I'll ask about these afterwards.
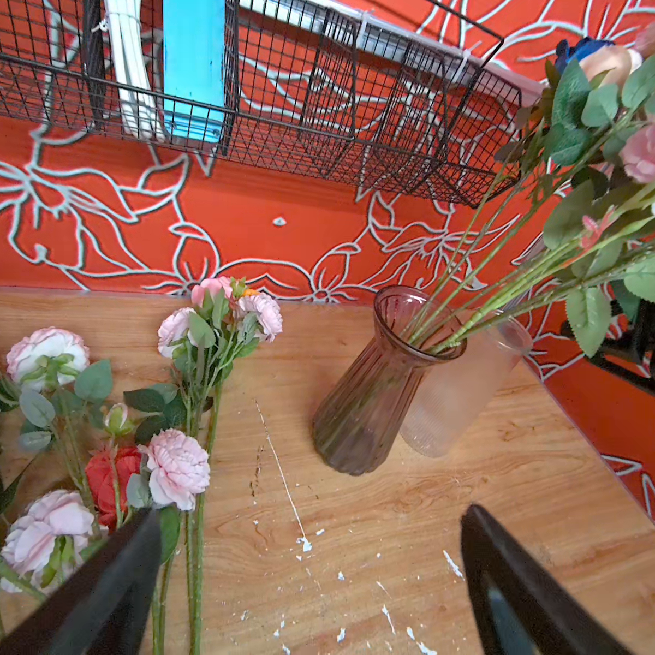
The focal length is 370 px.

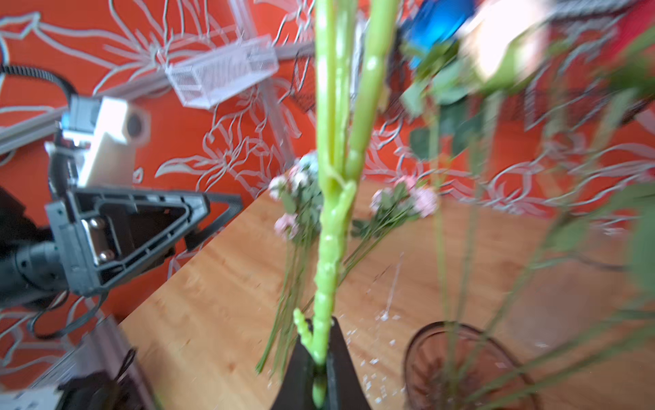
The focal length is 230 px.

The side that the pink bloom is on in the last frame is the right.
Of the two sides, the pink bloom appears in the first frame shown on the left.
